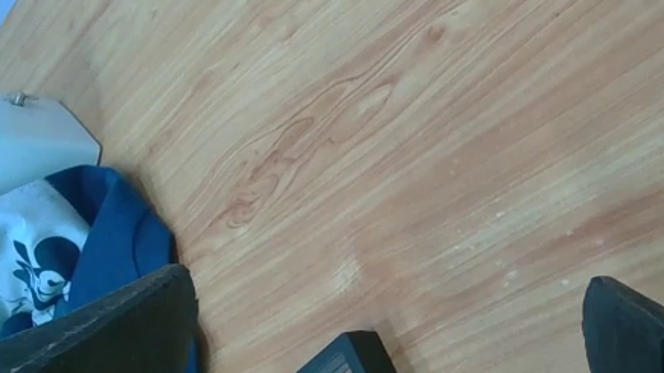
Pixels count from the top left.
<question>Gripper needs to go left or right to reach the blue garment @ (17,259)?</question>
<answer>Left.</answer>
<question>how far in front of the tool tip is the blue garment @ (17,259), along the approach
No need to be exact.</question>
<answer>16 centimeters.</answer>
